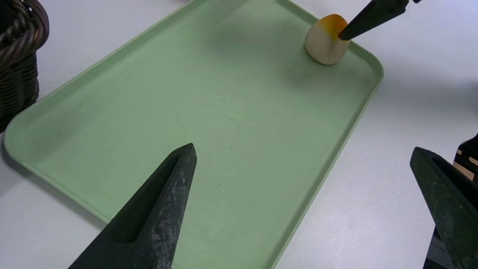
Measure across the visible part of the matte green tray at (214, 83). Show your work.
True size ≈ 27.1 cm
Edge pixels: (113, 53), (316, 192)
Apparent size = sqrt((316 - 113)^2 + (192 - 53)^2) = 246 px
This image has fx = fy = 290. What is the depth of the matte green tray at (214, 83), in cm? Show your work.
Distance = focal length * true size / apparent size = 290 * 27.1 / 246 = 31.9 cm
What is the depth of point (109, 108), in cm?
29.5
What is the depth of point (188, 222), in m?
0.27
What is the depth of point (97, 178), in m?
0.26
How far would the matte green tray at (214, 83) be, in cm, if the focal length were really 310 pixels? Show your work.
Distance = focal length * true size / apparent size = 310 * 27.1 / 246 = 34.2 cm
